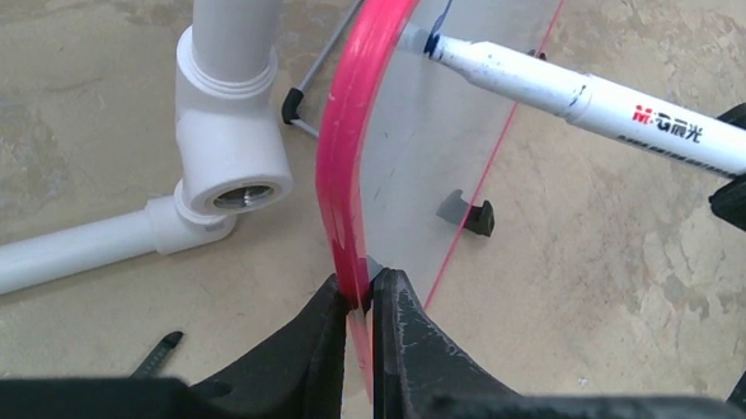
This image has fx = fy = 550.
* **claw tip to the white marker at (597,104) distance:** 3.0 in
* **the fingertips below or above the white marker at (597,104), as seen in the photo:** below
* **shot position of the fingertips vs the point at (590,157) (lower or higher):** lower
